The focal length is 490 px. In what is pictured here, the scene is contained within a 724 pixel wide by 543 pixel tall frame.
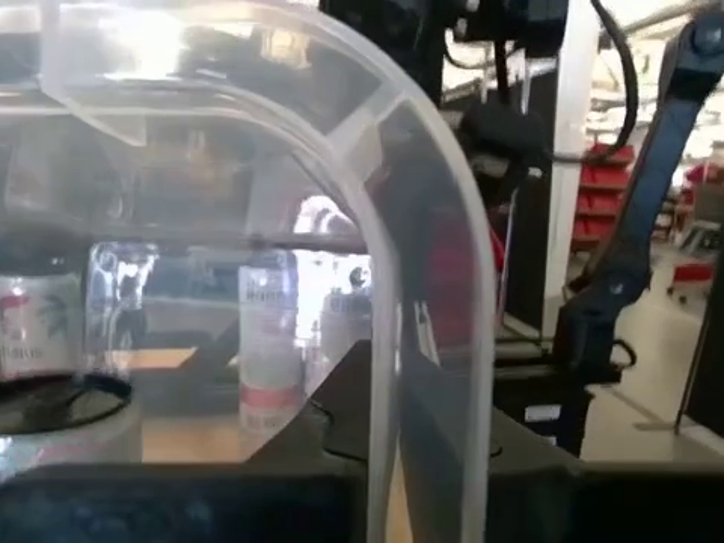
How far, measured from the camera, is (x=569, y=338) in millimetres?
594

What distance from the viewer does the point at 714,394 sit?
83.32 inches

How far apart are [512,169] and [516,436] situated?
234mm

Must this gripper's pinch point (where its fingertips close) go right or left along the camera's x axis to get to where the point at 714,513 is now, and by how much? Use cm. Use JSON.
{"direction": "right", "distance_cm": 2.1}

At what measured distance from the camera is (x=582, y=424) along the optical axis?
1.900ft

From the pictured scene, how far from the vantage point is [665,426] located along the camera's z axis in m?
2.22

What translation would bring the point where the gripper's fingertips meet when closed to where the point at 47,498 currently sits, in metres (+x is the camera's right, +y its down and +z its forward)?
(-0.028, -0.004, -0.076)

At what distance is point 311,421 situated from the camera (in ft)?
0.22

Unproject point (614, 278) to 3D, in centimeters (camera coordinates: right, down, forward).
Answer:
(28.2, 0.8, 55.8)

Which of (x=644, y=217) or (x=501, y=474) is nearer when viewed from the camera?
(x=501, y=474)

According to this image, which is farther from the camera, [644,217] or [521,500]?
[644,217]

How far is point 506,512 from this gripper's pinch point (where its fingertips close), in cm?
6.2

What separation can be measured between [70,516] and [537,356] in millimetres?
640

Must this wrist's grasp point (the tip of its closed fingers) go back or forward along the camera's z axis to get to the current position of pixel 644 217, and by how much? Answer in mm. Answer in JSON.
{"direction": "forward", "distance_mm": 433}

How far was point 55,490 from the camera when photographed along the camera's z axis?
0.111 feet

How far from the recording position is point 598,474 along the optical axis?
1.40 inches

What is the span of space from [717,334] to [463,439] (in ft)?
8.32

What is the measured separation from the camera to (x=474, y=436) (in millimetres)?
63

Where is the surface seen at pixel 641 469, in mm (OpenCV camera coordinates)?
(20, 14, 36)

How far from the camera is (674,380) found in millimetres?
2515

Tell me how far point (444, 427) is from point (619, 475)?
0.115ft

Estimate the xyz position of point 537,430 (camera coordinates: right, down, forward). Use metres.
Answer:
(0.199, 0.182, 0.562)

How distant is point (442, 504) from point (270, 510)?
0.131 feet

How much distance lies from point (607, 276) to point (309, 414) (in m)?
0.56
